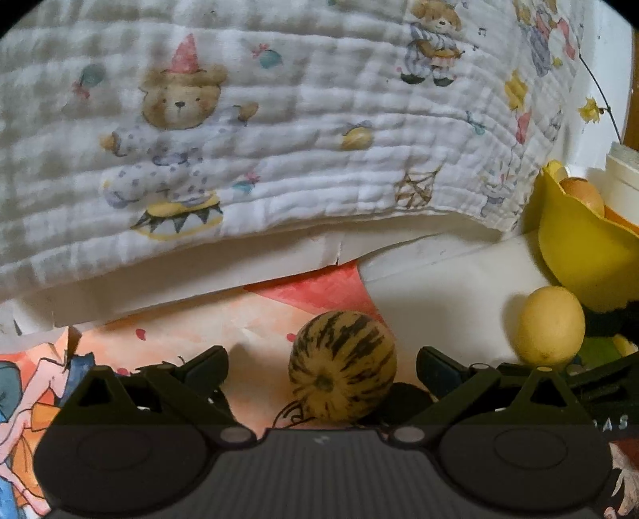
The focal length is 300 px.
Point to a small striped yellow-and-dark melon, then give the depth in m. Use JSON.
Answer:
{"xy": [342, 365], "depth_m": 0.111}

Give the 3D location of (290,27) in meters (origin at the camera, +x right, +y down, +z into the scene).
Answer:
(-0.012, -0.094, 0.082)

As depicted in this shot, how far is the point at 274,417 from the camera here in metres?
0.137

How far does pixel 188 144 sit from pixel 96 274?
0.194 ft

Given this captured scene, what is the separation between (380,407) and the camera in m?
0.144

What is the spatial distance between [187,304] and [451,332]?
0.571 feet

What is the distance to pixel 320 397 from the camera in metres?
0.119

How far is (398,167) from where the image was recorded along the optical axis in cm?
14.2

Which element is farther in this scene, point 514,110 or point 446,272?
point 446,272

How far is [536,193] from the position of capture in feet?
0.789

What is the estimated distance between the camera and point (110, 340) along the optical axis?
14.6 cm

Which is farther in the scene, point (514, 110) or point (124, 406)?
point (514, 110)

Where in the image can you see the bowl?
(579, 244)

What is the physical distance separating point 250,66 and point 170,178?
0.166 feet

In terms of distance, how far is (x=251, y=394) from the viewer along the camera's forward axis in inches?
5.71

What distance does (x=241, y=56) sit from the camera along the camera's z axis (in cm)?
8.2

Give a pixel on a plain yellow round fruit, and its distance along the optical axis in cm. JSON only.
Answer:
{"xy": [551, 325], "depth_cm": 13.9}

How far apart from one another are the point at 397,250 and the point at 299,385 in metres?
0.136

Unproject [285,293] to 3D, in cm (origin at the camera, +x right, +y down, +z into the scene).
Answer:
(-2.4, 1.0, 18.8)

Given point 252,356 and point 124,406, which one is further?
point 252,356
